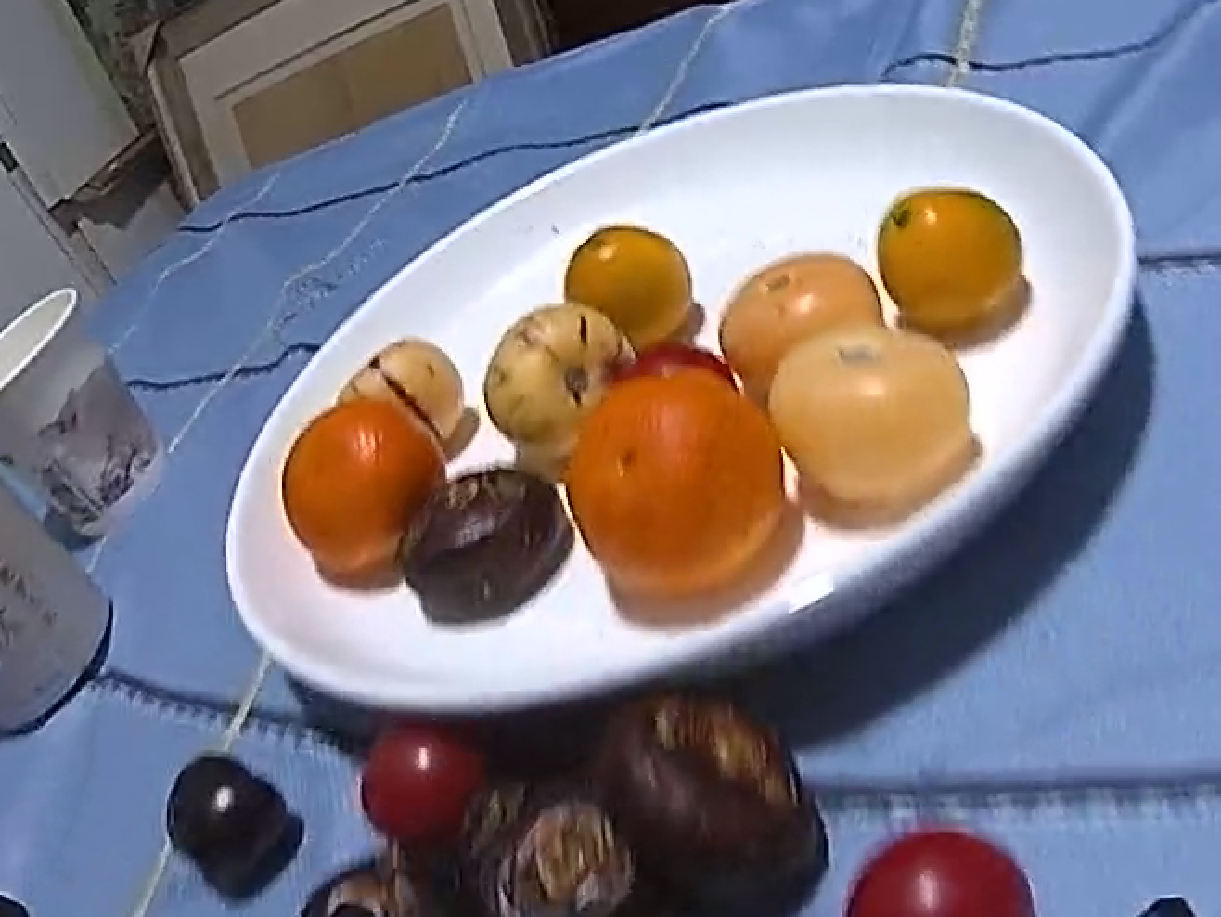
Prompt: Which way, rightward or leftward in the camera's view, must the paper cup near (41, 396) be slid to knock into the dark purple fruit near (702, 791)?
Response: rightward

Prompt: Which way should I push the paper cup near (41, 396) to get it farther from the dark purple fruit near (702, 791): left or right, from the camera's view?
Response: left

Prompt: If you swept your eyes up from the bottom edge of the picture, which of the dark purple fruit near (702, 791) or the paper cup near (41, 396) would you come to first?
Response: the dark purple fruit

Prompt: Imagine walking toward the camera from a point far beyond both objects along its line of sight. Which would you reach second, the dark purple fruit near (702, 791) or the paper cup near (41, 396)?
Response: the dark purple fruit

